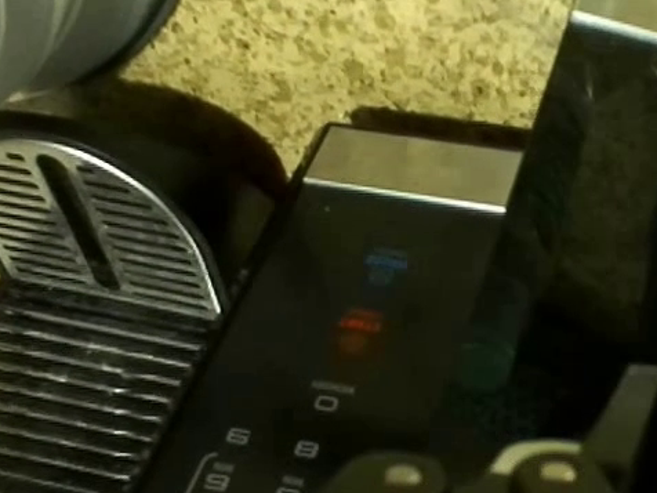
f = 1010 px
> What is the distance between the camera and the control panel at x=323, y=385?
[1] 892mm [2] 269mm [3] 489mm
2
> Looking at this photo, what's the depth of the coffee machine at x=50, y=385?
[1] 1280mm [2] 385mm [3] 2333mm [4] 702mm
2
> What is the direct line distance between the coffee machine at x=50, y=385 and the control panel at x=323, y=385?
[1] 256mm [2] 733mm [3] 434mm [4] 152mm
4
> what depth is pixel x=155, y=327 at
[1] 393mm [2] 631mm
1
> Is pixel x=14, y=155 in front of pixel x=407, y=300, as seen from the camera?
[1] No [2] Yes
1
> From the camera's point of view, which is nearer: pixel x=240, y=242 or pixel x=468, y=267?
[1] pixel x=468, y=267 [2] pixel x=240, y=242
1
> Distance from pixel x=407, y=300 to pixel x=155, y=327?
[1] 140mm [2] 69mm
1
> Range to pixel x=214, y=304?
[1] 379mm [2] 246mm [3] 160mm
1
